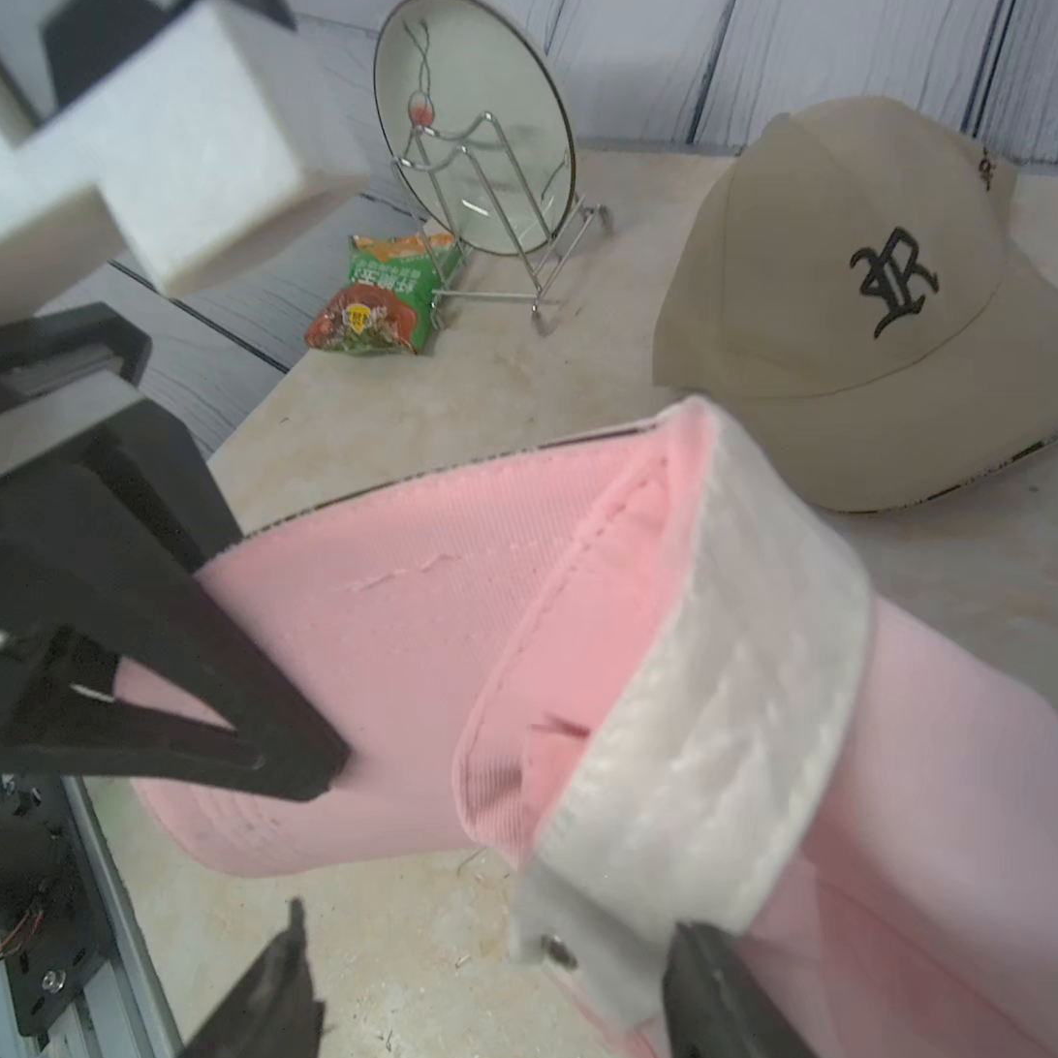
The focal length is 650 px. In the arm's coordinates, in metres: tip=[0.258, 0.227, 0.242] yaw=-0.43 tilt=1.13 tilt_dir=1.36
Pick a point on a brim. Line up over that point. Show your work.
Brim: pixel (874, 447)
Spot straight below the gripper: (726, 1022)
Gap right in the picture: about 0.123 m
Gap up in the picture: about 0.237 m
Picture right, in the arm's axes = (cos(yaw), sin(yaw)) = (cos(-0.43), sin(-0.43)) = (0.909, -0.417)
Picture up, in the arm's axes = (-sin(yaw), cos(yaw)) = (0.417, 0.909)
Move = gap right * picture right + gap up * picture up = 0.123 * (0.909, -0.417) + 0.237 * (0.417, 0.909) = (0.211, 0.164) m
Target = tip + move = (0.258, 0.227) + (0.211, 0.164) = (0.469, 0.391) m
Length of the move = sqrt(0.211^2 + 0.164^2) = 0.267 m
Lined up already (within 0.02 m)? 0.267 >= 0.02, so no
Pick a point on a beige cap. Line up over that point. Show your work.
Beige cap: pixel (861, 318)
Spot straight below the gripper: (726, 1022)
Gap right in the picture: about 0.128 m
Gap up in the picture: about 0.278 m
Picture right, in the arm's axes = (cos(yaw), sin(yaw)) = (cos(-0.43), sin(-0.43)) = (0.909, -0.417)
Picture up, in the arm's axes = (-sin(yaw), cos(yaw)) = (0.417, 0.909)
Move = gap right * picture right + gap up * picture up = 0.128 * (0.909, -0.417) + 0.278 * (0.417, 0.909) = (0.232, 0.199) m
Target = tip + move = (0.258, 0.227) + (0.232, 0.199) = (0.490, 0.426) m
Length of the move = sqrt(0.232^2 + 0.199^2) = 0.306 m
Lined up already (within 0.02 m)? 0.306 >= 0.02, so no
